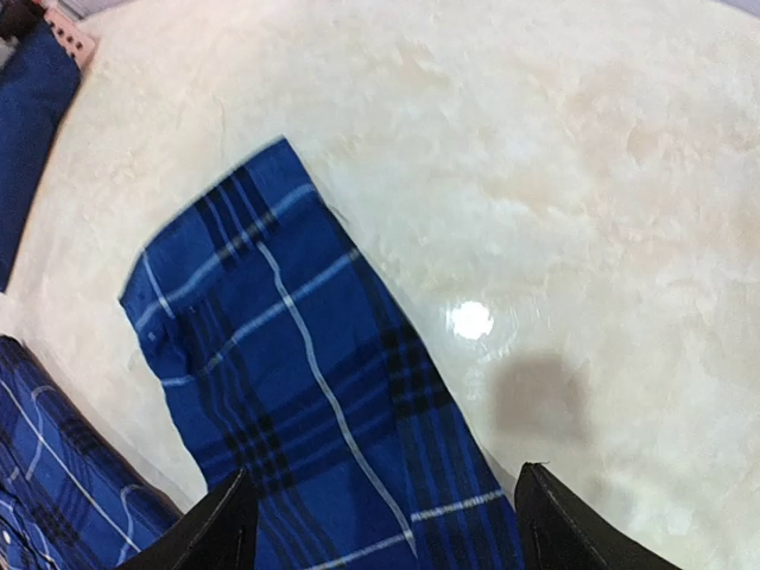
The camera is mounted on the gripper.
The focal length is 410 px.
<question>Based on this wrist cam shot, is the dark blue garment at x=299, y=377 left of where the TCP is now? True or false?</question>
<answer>True</answer>
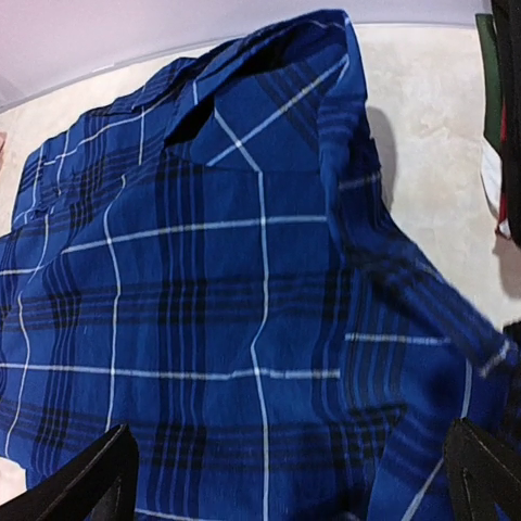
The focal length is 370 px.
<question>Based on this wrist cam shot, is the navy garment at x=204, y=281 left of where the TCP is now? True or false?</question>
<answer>True</answer>
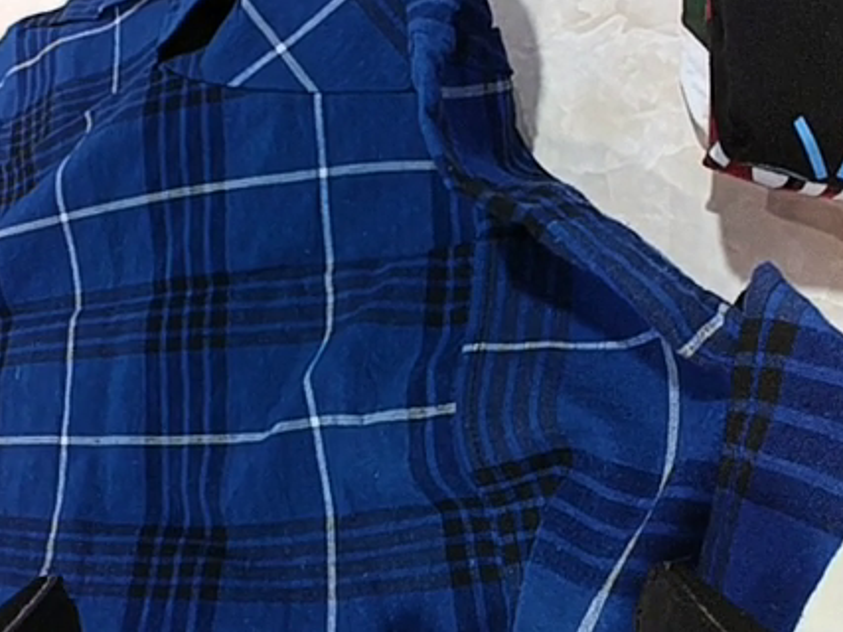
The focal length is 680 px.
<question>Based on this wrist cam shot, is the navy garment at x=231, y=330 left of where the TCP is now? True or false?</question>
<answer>True</answer>
